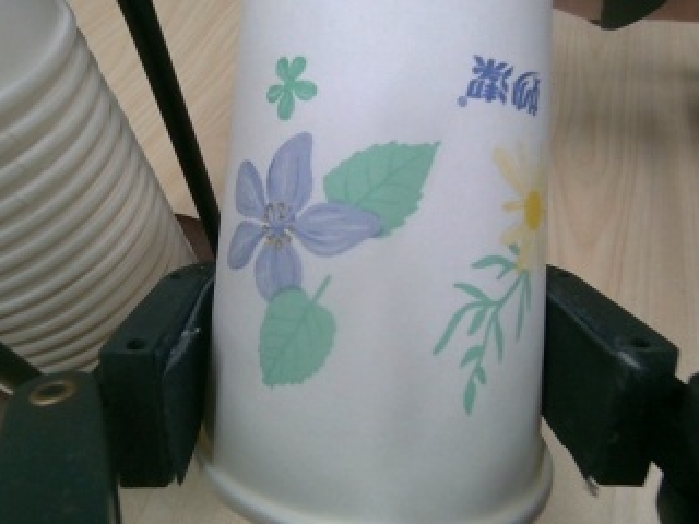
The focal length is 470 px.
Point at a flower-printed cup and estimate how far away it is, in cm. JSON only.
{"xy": [374, 413], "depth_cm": 5.0}
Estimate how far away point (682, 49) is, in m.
0.28
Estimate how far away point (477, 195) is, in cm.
5.1
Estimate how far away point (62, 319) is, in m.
0.11
